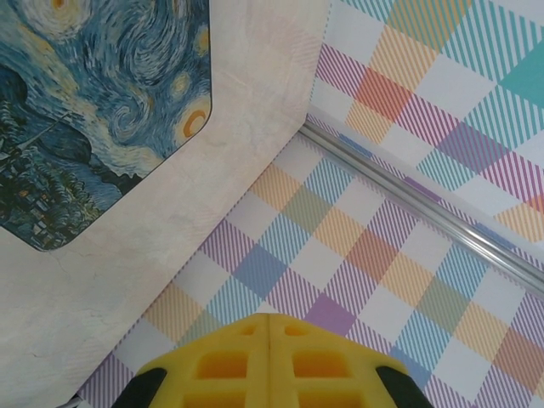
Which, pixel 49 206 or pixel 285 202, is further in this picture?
pixel 285 202

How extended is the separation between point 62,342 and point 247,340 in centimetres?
44.3

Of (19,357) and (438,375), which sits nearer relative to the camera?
(19,357)

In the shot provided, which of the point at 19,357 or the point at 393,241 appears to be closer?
the point at 19,357

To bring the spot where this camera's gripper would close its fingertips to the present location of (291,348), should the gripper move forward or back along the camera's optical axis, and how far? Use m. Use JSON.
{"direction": "back", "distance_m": 0.023}

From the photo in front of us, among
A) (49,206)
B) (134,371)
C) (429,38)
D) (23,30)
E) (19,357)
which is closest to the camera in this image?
(23,30)

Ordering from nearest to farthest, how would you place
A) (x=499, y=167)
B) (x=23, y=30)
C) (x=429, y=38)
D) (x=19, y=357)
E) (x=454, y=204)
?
(x=23, y=30), (x=19, y=357), (x=429, y=38), (x=499, y=167), (x=454, y=204)

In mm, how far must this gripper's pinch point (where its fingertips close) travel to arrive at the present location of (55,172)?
115

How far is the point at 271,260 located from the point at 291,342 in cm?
66.0

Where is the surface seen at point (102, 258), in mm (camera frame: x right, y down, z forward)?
(-186, 60, 374)

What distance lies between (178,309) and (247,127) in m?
0.411

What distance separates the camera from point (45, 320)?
0.348 meters

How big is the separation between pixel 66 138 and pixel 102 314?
40.1 cm

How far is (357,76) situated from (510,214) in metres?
0.392

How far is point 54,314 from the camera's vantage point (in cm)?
35.9

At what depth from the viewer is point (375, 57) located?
0.538m

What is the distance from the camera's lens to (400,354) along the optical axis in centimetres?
67.0

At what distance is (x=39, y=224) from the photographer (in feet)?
0.498

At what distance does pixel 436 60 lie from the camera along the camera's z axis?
47.7 cm

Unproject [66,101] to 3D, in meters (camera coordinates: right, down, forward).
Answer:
(-0.076, -0.039, 0.125)

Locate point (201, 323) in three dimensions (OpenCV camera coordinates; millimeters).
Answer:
(-133, 241, 679)

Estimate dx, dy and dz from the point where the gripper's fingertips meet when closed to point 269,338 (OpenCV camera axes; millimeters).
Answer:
(0, -5, -19)

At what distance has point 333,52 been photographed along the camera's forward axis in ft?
1.909

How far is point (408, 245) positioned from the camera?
2.445 feet

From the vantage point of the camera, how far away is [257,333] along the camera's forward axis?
77 mm

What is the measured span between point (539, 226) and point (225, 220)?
2.006ft

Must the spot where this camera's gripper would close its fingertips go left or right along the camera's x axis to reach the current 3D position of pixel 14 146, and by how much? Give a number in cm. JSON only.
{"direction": "left", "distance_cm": 9.1}
